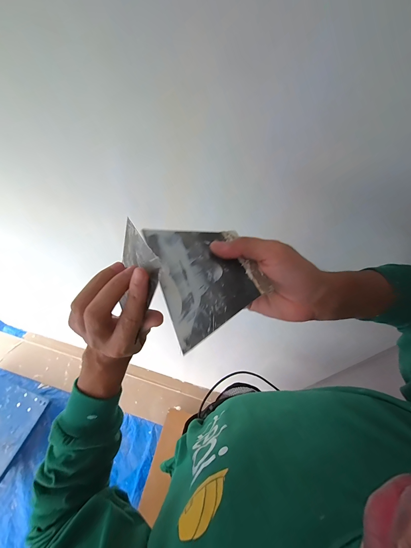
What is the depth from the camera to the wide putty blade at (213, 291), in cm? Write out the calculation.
Edges: (143, 229), (185, 354)
Real size across the view: about 12.9 cm
Size in pixels = sqrt((185 - 143)^2 + (354 - 229)^2) = 132 px
Focal length: about 240 px
Depth = focal length * real size / size in pixels = 240 * 12.9 / 132 = 23.5 cm
